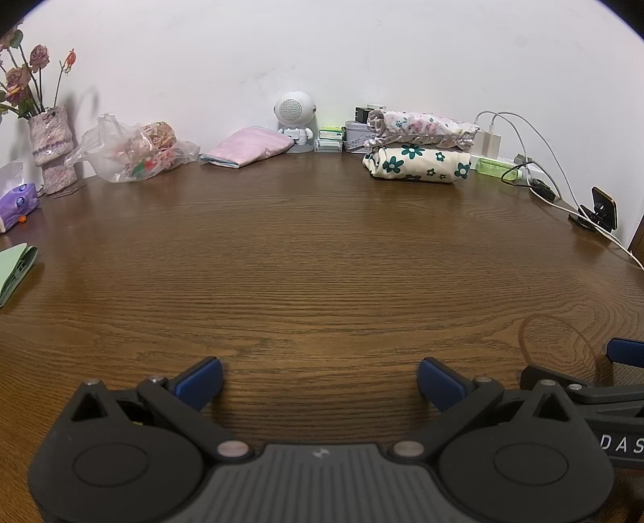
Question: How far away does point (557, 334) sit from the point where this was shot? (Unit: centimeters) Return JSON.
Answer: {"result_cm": 17.0}

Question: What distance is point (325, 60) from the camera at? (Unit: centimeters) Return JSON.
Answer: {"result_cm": 48.9}

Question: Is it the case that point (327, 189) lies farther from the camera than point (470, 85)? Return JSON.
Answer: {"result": false}

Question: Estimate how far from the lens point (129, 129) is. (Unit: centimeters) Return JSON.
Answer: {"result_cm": 42.2}

